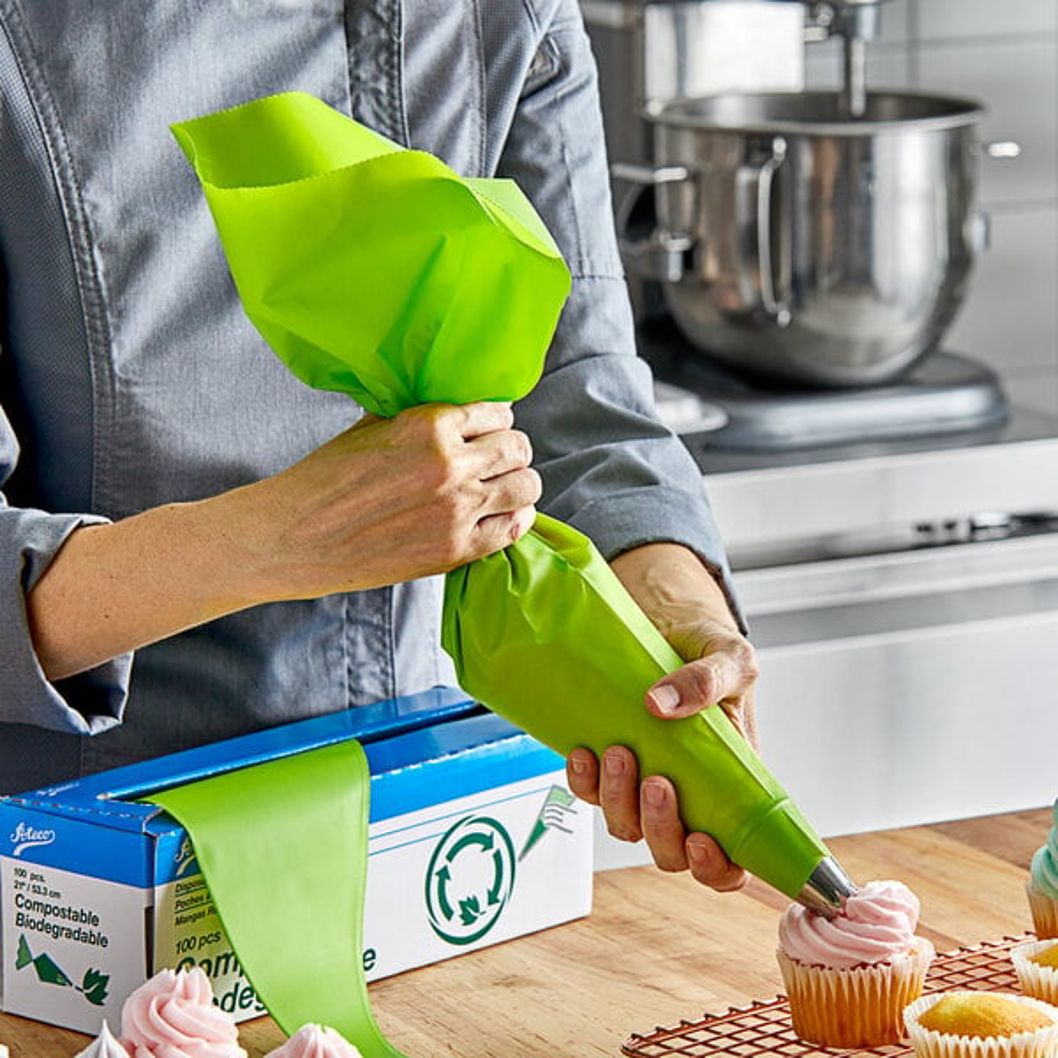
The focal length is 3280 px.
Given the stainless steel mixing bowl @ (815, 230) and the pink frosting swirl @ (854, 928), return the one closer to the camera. The pink frosting swirl
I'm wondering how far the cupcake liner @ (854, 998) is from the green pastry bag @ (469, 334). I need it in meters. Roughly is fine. 0.4m
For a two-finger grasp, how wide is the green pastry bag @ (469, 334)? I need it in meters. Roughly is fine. 0.3m
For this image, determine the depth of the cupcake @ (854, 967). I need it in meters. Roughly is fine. 1.5m
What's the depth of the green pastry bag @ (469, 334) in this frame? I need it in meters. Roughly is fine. 1.5m
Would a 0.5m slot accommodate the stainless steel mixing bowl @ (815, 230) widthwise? Yep
